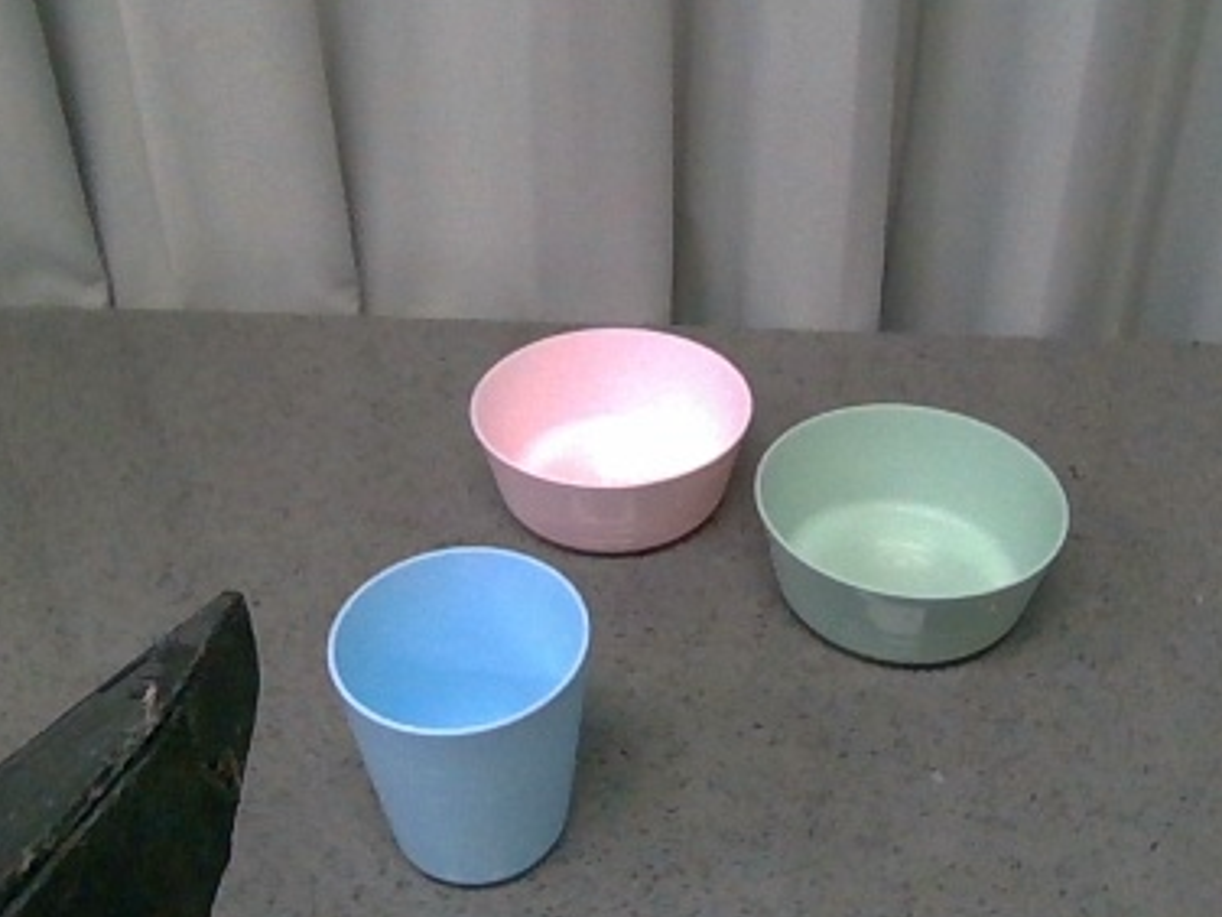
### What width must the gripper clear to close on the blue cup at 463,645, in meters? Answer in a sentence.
The real-world width of the blue cup at 463,645 is close to 0.065 m.

